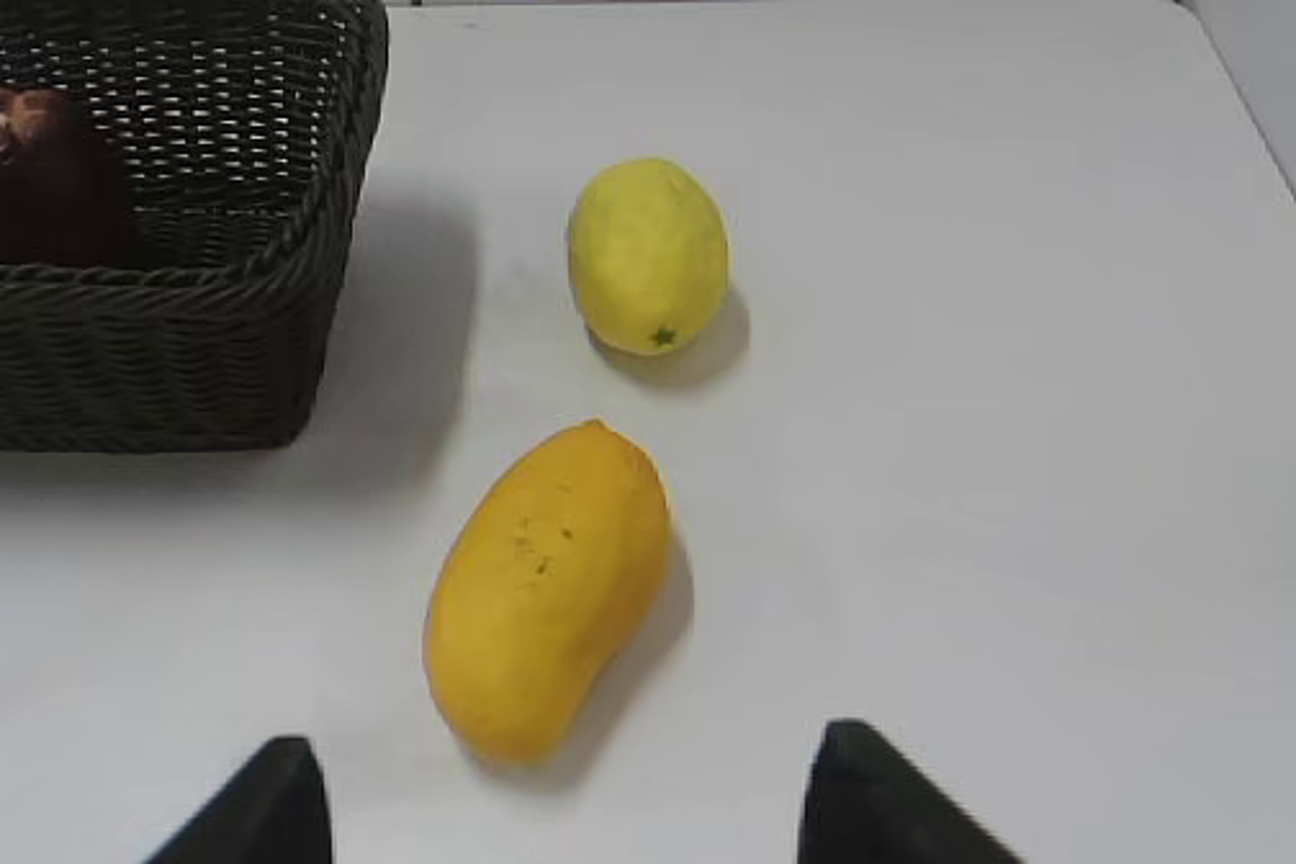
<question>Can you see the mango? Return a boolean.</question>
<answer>true</answer>
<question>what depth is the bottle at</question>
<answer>no bottle in view</answer>
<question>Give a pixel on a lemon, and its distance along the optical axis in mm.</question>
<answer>(651, 253), 447mm</answer>
